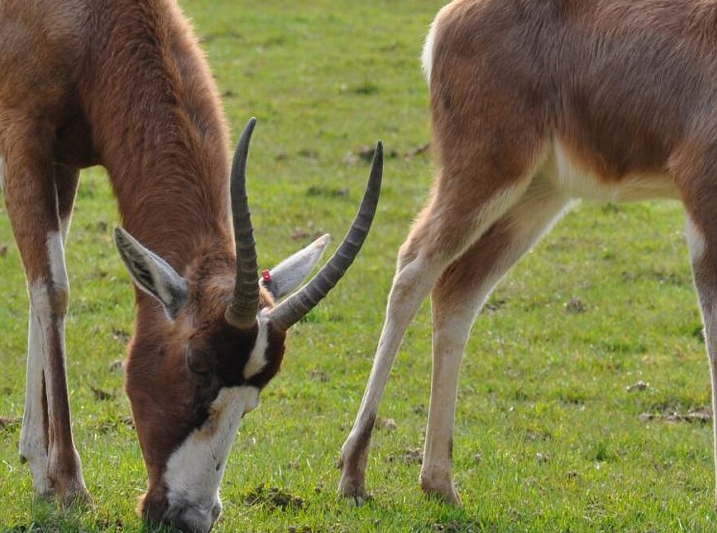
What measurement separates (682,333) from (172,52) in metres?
8.86

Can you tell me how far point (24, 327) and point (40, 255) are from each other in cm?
692

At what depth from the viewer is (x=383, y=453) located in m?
18.0

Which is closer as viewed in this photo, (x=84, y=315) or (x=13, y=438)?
(x=13, y=438)

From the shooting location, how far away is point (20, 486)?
51.2ft

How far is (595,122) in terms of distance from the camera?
16504 mm

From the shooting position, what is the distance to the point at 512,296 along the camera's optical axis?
82.0 feet

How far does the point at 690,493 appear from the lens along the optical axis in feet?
55.8

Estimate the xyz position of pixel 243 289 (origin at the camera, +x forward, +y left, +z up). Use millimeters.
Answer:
(13485, 468, -94)

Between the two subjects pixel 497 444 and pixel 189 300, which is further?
pixel 497 444

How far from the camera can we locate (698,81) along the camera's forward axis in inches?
632

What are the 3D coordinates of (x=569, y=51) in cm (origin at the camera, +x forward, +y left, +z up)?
(1669, -106, 108)

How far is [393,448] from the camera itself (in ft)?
59.7

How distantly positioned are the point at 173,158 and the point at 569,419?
5.48 meters

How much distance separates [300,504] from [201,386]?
1.79 m

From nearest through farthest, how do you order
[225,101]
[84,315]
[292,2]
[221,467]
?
1. [221,467]
2. [84,315]
3. [225,101]
4. [292,2]

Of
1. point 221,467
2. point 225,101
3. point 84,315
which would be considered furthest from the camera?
point 225,101

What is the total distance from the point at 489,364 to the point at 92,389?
10.8ft

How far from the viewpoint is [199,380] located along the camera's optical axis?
14006 millimetres

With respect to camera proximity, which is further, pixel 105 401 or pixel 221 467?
pixel 105 401

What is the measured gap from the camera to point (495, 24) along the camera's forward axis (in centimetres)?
1701

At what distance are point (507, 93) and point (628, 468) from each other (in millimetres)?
2431

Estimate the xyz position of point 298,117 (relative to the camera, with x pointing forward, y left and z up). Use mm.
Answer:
(32826, 593, 1470)
